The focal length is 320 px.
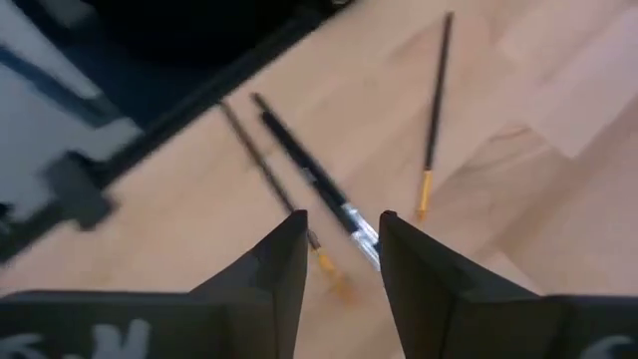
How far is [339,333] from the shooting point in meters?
0.185

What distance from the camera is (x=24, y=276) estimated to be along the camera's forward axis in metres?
0.207

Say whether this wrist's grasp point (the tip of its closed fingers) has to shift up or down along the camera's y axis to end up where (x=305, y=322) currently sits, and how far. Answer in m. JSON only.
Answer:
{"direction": "down", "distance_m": 0.064}

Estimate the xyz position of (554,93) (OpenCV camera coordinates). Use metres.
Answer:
(0.165, -0.061, 0.222)

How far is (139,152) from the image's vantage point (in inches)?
8.99

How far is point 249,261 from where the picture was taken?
0.230 ft

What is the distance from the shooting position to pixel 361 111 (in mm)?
227

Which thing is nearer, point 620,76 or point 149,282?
point 149,282

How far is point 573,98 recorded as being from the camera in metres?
0.220

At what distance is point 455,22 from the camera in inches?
9.65

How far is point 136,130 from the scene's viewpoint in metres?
0.235

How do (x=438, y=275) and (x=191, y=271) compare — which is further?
(x=191, y=271)

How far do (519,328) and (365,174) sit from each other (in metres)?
0.171

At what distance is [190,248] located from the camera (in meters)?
0.206

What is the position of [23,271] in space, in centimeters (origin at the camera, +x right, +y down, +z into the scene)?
(-19.0, 5.9, 20.8)

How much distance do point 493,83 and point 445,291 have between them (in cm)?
21.3

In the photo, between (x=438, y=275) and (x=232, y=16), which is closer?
(x=438, y=275)

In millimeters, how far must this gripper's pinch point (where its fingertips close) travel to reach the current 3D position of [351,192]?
102

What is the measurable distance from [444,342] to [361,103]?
7.36 inches

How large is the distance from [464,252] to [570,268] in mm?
61

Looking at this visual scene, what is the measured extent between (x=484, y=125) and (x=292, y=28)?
160 millimetres

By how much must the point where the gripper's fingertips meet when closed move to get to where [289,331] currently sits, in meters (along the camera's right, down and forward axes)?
(-0.017, 0.016, -0.035)

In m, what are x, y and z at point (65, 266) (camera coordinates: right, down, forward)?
(-0.163, 0.055, 0.207)

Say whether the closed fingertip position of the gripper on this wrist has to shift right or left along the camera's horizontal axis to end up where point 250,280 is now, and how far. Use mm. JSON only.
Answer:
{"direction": "left", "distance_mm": 23}

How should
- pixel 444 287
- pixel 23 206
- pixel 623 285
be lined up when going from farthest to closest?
pixel 23 206, pixel 623 285, pixel 444 287

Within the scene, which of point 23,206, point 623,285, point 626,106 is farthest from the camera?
point 23,206

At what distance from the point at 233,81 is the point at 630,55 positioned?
0.284 meters
